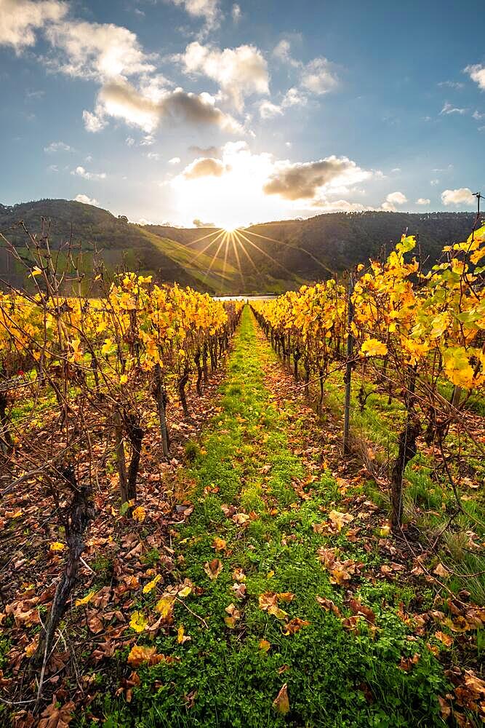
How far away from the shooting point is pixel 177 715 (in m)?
2.51

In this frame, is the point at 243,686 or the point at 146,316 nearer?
the point at 243,686

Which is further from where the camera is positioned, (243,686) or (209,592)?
(209,592)

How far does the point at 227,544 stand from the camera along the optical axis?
412 centimetres

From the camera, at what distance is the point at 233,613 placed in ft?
10.7

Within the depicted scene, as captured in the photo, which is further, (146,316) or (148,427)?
(148,427)

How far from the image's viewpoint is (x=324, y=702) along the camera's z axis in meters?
2.52

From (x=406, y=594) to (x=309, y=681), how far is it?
1.28m

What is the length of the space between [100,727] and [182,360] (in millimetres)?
7236

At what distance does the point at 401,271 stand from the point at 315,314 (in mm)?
3269

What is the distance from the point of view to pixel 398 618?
10.0 feet

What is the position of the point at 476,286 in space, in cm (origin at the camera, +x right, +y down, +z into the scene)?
(183, -61, 257)

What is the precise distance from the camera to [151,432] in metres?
7.17

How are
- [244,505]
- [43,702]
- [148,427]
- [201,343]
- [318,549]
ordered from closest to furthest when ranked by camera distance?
[43,702] → [318,549] → [244,505] → [148,427] → [201,343]

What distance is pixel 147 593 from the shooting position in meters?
3.53

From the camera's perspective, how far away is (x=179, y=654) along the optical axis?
9.53 feet

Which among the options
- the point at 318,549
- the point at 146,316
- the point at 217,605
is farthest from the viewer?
the point at 146,316

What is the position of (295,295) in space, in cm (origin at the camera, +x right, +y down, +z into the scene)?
(217, -281, 1342)

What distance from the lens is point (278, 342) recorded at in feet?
51.7

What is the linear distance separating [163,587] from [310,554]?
1.70 m

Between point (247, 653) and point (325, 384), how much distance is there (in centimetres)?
754

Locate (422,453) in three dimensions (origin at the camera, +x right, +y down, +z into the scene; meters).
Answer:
(3.15, 1.57, 5.75)

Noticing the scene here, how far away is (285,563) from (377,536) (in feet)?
4.02
